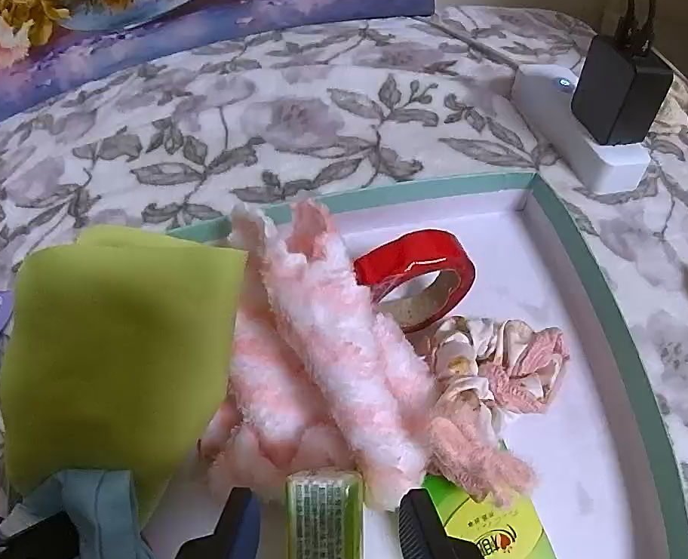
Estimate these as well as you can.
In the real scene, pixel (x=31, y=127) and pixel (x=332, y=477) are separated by 470 millimeters, point to point.
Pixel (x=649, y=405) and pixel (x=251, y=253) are 181 millimeters apart.
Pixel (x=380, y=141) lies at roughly 304 millimeters from the camera.
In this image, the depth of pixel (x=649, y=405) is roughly 167 millimeters.
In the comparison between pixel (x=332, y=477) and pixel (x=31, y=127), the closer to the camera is pixel (x=332, y=477).
